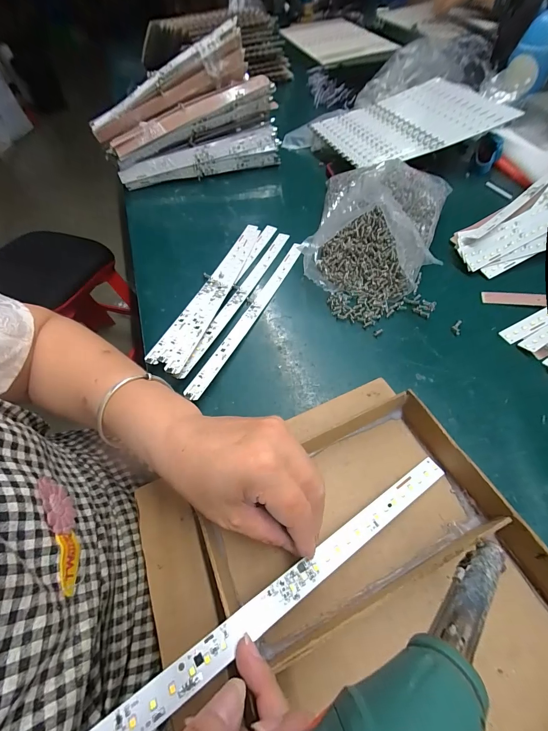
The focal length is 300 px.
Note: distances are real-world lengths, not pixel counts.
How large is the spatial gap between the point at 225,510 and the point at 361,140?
2.233ft

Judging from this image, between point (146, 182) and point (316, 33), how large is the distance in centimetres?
123.5

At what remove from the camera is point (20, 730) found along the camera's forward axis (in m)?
0.140

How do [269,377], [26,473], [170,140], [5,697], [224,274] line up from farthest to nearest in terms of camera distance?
[170,140], [224,274], [269,377], [26,473], [5,697]

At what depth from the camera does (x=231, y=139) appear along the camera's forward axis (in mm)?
557

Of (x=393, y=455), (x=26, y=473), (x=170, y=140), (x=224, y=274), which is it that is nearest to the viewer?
(x=26, y=473)

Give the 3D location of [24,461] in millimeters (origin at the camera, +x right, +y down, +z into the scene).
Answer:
(-165, 63, 199)

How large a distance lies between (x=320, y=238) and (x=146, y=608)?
400 millimetres

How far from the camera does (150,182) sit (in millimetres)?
568

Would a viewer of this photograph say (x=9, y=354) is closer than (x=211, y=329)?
Yes

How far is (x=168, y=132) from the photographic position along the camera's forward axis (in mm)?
525

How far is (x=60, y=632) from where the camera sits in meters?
0.164

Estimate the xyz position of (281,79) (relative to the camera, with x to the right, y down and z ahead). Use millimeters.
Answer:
(26, -924, 974)

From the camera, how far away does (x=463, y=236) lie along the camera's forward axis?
1.339 ft

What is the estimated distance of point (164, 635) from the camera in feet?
0.664

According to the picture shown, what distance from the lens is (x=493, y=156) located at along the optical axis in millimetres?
541

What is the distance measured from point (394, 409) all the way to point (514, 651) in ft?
0.567

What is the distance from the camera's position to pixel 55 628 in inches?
6.34

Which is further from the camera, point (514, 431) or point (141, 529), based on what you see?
point (514, 431)

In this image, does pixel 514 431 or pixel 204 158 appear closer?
pixel 514 431

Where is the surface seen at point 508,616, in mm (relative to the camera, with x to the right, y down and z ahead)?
(159, 170, 204)

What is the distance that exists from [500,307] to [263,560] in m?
0.380

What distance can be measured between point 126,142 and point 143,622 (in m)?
0.681
